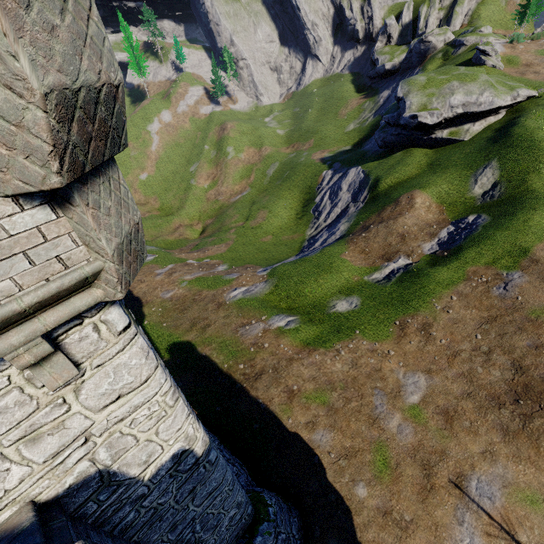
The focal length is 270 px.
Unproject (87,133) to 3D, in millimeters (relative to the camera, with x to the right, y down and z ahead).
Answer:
(-1560, -1173, 2295)

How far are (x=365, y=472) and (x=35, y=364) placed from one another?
14870mm

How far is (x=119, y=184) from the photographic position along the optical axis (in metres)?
3.03

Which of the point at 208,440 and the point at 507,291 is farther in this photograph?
the point at 507,291

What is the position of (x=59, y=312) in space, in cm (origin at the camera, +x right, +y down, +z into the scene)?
(-216, 41, 277)

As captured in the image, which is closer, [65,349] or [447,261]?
[65,349]

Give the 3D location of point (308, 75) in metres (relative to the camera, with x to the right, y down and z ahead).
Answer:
(9.63, -51.23, 70.81)

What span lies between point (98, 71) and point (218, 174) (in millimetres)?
61192

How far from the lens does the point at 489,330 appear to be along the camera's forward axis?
650 inches

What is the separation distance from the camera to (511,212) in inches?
863

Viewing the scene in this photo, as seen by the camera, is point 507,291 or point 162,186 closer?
point 507,291

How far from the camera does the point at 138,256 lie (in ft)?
11.3

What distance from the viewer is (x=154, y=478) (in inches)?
208

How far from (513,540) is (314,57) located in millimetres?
88656

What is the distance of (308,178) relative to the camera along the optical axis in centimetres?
4716

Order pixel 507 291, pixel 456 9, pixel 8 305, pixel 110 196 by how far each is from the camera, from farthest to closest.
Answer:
pixel 456 9, pixel 507 291, pixel 110 196, pixel 8 305

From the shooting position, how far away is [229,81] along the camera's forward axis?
68.1 m

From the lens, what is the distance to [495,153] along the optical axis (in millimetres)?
25844

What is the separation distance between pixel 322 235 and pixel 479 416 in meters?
25.3

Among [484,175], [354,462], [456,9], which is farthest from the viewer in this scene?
[456,9]

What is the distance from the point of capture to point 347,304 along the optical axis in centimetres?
2231

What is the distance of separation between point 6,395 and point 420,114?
3847 centimetres

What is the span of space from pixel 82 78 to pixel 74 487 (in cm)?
528
